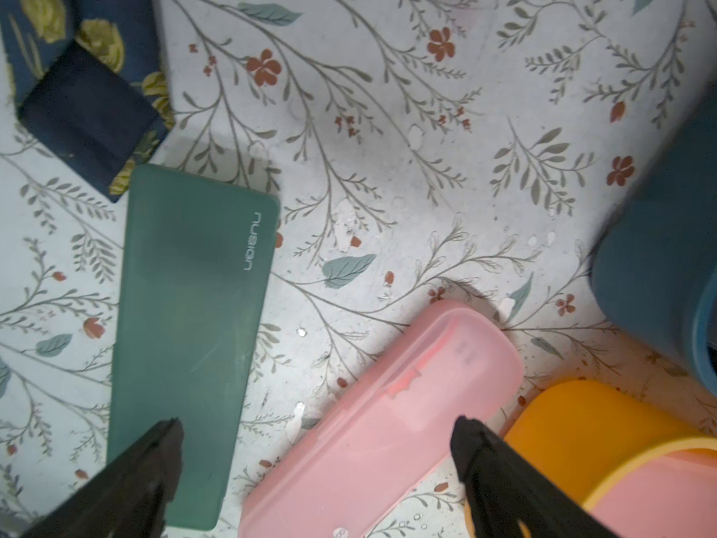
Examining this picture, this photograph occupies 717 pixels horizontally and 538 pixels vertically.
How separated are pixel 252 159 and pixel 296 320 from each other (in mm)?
89

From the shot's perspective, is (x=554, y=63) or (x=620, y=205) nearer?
(x=554, y=63)

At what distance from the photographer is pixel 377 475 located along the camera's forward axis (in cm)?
19.9

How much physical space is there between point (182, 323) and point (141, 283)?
0.026 m

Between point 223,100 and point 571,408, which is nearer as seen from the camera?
point 223,100

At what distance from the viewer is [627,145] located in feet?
0.618

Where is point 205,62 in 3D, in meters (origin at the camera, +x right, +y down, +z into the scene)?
(-0.075, -0.094, 0.139)

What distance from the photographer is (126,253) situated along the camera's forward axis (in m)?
0.129

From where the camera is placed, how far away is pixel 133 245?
128 mm

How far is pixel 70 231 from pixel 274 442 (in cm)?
17.0

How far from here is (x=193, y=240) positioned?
134 millimetres

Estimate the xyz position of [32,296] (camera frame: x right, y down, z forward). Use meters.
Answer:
(-0.183, 0.014, 0.149)

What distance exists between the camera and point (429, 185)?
0.172 metres

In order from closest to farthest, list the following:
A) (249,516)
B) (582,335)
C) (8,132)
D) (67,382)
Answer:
(8,132), (67,382), (249,516), (582,335)

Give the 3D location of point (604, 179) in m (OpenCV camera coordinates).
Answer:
(0.141, -0.049, 0.191)

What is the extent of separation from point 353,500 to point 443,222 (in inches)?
6.99

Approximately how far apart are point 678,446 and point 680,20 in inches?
7.87

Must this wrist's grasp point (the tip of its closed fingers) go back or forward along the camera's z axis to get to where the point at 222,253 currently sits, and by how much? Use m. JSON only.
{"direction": "forward", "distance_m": 0.043}

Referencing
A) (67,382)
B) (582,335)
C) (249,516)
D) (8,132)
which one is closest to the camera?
(8,132)

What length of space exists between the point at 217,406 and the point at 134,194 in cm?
10.9

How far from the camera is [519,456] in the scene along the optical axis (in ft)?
0.236

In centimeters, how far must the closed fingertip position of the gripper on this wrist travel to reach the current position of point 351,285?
9.4

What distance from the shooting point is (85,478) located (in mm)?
181

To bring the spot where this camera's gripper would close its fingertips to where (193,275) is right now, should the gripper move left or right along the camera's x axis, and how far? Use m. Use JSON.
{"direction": "left", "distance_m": 0.069}

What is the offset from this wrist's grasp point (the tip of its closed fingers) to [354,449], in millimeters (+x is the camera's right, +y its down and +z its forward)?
(7, 56, 95)

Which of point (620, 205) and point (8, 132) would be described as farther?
point (620, 205)

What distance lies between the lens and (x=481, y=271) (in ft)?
0.632
